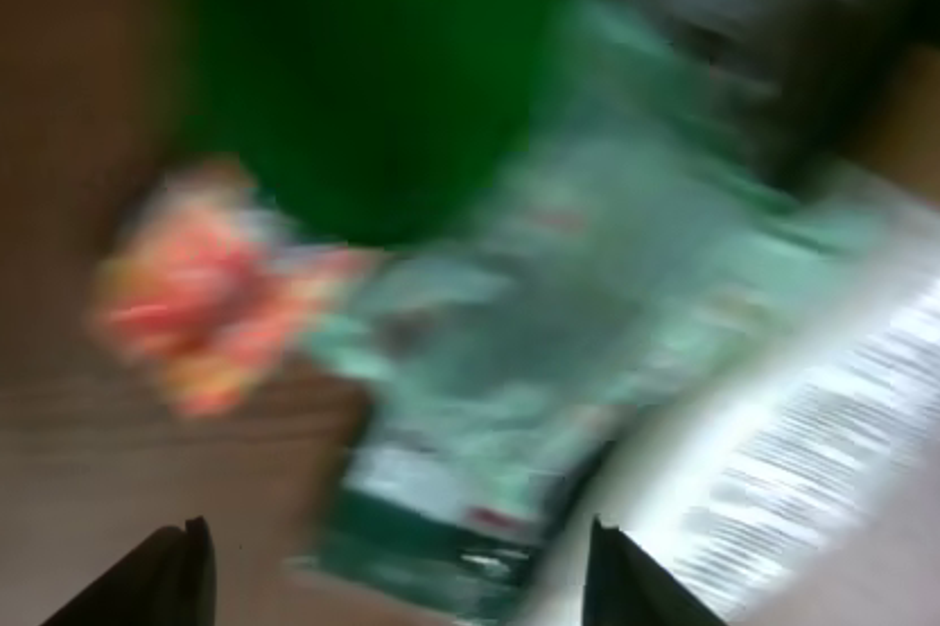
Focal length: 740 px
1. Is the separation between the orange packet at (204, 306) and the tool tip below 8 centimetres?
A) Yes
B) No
B
